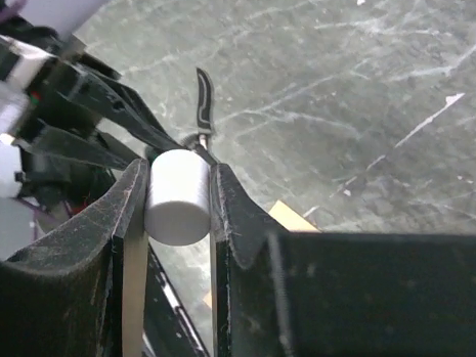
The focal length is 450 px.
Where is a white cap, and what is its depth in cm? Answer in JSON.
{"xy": [177, 199], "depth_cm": 12.1}
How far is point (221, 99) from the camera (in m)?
0.643
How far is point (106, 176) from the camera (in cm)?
67.3
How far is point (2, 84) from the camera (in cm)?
22.8
